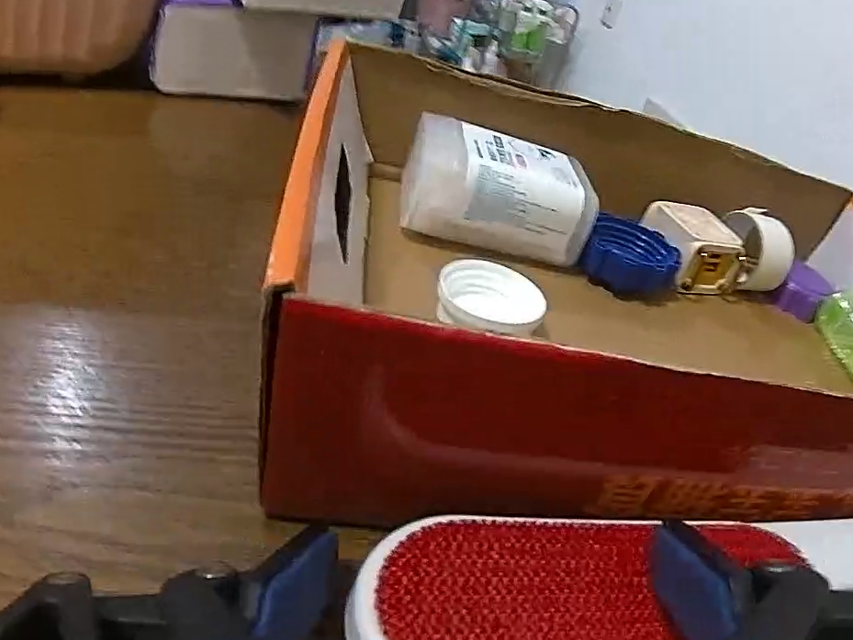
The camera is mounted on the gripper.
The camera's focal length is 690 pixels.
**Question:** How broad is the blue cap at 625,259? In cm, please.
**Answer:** 5 cm

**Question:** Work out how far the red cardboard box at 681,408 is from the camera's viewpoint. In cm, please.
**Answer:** 16 cm

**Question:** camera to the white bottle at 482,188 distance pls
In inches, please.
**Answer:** 11 in

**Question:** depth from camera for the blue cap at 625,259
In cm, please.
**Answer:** 30 cm

